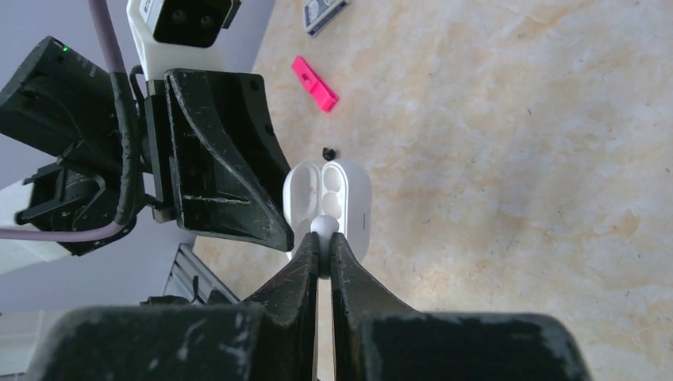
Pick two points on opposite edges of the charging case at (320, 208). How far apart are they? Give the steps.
Actual span ~ 4.8 cm
Opposite edges: (283, 207), (369, 211)
Span in the image = sqrt((369 - 283)**2 + (211 - 207)**2) = 86 px
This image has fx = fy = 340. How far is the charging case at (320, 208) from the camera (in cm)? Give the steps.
Depth = focal length * actual span / span in the image = 340 * 4.8 / 86 = 19.0 cm
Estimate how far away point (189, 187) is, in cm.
21.4
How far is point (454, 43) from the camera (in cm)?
39.6
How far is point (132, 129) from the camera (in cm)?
19.3
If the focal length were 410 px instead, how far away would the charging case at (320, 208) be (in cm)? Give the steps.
Depth = focal length * actual span / span in the image = 410 * 4.8 / 86 = 22.9 cm
